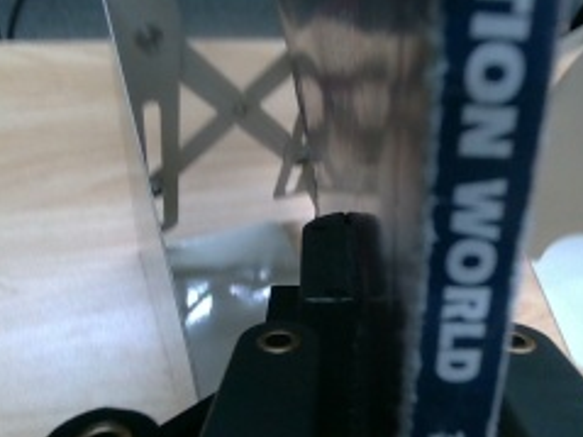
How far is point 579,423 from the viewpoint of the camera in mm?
58

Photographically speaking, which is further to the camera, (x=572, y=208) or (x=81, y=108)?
(x=81, y=108)

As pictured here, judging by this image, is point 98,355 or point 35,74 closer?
point 98,355

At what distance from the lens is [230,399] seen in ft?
0.207

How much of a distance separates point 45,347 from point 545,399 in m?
0.256

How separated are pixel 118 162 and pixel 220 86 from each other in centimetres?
13.7

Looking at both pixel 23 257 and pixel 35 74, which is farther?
pixel 35 74

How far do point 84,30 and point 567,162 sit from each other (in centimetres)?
119.0

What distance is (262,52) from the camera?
388mm

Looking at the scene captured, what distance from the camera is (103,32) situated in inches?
48.24

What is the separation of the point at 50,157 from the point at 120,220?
59 millimetres

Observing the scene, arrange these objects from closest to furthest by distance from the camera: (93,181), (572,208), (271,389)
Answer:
(271,389) < (572,208) < (93,181)

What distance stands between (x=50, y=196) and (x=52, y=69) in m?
0.097

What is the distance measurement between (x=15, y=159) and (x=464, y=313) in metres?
0.323

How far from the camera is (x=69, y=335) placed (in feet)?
0.882

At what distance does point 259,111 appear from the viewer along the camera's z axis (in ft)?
0.767

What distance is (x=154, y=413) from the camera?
25.8 cm

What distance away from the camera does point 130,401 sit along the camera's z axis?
0.259 meters

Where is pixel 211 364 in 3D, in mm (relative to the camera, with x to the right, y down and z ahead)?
(-41, 76, 273)

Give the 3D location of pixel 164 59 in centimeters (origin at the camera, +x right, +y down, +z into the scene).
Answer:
(-4.5, -5.6, 18.9)

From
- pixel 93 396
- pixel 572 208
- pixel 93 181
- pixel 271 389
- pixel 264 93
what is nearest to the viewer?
pixel 271 389

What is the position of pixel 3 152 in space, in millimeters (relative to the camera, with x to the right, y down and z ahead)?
(-167, -38, 313)

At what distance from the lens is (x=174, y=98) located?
8.20 inches
